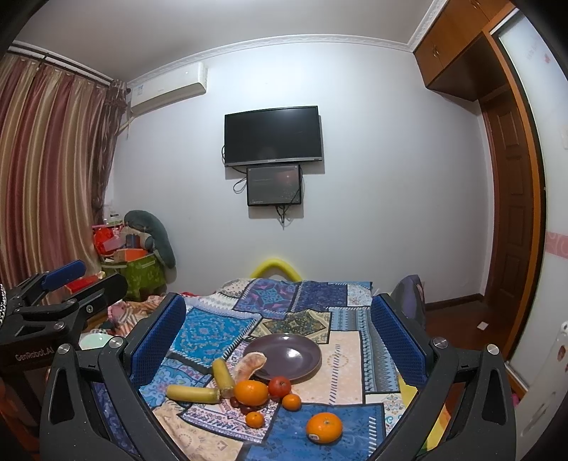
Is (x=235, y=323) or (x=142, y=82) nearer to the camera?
(x=235, y=323)

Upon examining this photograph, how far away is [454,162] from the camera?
1371mm

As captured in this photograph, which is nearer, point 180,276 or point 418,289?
point 418,289

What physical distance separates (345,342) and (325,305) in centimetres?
23.1

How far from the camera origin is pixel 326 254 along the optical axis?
1630 mm

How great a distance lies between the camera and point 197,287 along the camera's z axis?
5.925ft

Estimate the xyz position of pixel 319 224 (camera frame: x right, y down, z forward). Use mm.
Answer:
(312, -78, 1608)

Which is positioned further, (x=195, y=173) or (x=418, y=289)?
(x=195, y=173)

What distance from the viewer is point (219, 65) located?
151.9 centimetres

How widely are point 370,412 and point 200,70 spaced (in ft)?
7.445

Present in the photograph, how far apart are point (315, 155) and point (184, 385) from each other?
4.937 ft

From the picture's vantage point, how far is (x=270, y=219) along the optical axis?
1.652 meters

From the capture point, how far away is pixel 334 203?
61.92 inches

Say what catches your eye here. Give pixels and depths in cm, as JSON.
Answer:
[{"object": "patchwork cloth", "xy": [341, 358], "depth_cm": 47.7}]

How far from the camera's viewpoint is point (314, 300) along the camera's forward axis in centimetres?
79.3

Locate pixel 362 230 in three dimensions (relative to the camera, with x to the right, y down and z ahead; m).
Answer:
(0.640, -0.034, 1.570)

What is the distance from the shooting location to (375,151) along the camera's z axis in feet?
4.836

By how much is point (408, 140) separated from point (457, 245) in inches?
39.94
